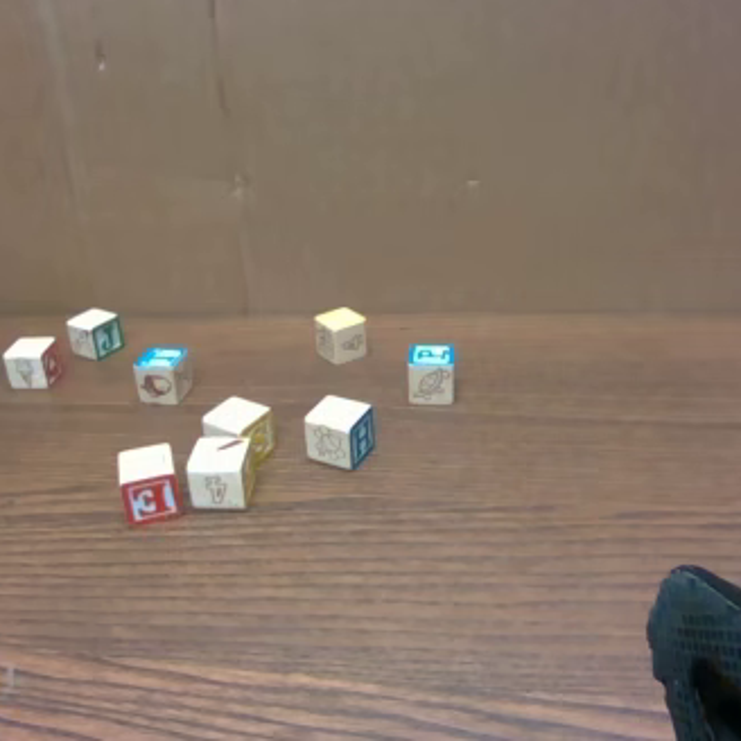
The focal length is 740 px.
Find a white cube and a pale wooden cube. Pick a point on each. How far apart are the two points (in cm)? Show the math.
White cube: pixel (222, 468), depth ≈ 39.5 cm
Pale wooden cube: pixel (342, 416), depth ≈ 43.3 cm
Offset across the image ≈ 7.1 cm
Depth offset = 43.3 - 39.5 = 3.8 cm
Distance = sqrt(offset across the image^2 + depth offset^2) = sqrt(7.1^2 + 3.8^2) = 8.1 cm
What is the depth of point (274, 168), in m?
0.586
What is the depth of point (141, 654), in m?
0.323
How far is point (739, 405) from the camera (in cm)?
46.1
